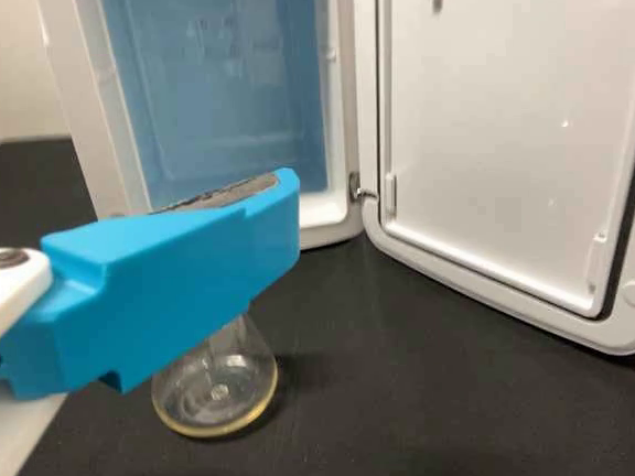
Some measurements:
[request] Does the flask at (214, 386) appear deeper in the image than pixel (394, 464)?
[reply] Yes
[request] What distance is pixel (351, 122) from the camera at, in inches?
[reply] 17.9 in
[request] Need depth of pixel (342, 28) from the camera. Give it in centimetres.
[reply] 41.9 cm
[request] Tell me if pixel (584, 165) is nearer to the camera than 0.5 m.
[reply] Yes
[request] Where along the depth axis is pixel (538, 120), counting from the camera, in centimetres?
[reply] 30.9 cm
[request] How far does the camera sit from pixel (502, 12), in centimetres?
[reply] 30.7 cm
